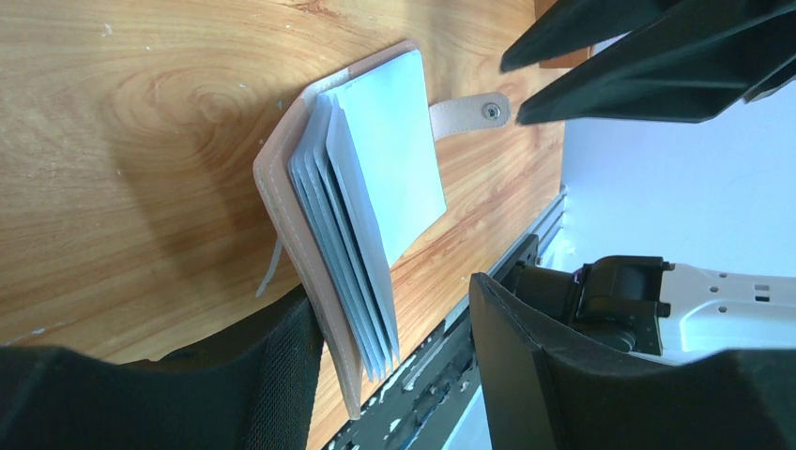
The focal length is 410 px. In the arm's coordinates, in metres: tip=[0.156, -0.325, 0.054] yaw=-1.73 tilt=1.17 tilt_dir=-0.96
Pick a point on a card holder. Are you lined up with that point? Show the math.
Card holder: pixel (463, 114)
Spot straight below the gripper: (307, 260)
Gap right in the image ≈ 0.105 m
Gap up in the image ≈ 0.069 m
Image right, in the arm's axes = (cos(yaw), sin(yaw)) = (cos(-1.73), sin(-1.73)) = (-0.159, -0.987)
Image up, in the arm's axes = (-sin(yaw), cos(yaw)) = (0.987, -0.159)
Move = gap right × image right + gap up × image up = 0.105 × (-0.159, -0.987) + 0.069 × (0.987, -0.159) = (0.051, -0.115) m
Target = tip + move = (0.156, -0.325) + (0.051, -0.115) = (0.207, -0.440) m
Length of the move = √(0.051² + (-0.115)²) = 0.126 m
Lined up (within 0.02 m)? 0.126 ≥ 0.02, so no
